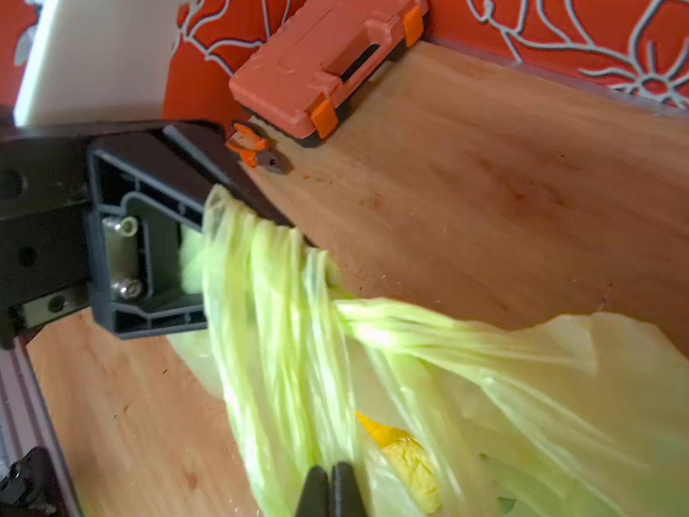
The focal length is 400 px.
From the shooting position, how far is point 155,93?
5.55 inches

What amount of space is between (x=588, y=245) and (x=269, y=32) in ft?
1.892

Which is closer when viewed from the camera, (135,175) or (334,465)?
(334,465)

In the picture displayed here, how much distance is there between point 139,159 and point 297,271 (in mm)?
59

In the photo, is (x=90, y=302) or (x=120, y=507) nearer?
(x=90, y=302)

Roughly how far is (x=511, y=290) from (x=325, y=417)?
13.59 inches

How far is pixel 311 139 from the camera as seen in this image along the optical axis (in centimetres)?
56.7

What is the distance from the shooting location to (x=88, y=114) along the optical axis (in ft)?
0.421

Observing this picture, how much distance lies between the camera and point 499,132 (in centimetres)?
49.3

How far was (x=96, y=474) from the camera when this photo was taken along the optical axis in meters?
0.448

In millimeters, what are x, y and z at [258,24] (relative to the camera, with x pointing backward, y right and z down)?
(-661, -143, -359)

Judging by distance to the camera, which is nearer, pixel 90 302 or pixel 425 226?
pixel 90 302

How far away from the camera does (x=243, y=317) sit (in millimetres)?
111

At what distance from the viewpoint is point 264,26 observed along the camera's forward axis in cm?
66.8

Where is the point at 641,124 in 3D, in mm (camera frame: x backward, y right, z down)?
(-440, 316, -133)

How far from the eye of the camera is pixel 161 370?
19.12 inches

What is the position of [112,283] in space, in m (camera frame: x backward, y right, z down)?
(-0.127, -0.075, 0.007)

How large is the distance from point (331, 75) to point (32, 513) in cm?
60.0

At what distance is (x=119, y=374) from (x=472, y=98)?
22.15 inches

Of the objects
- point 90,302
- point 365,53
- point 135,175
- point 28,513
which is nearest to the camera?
point 135,175

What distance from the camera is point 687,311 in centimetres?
34.8

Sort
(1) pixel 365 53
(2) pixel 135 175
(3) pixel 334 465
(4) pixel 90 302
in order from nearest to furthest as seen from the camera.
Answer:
(3) pixel 334 465
(2) pixel 135 175
(4) pixel 90 302
(1) pixel 365 53

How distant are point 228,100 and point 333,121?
0.229m
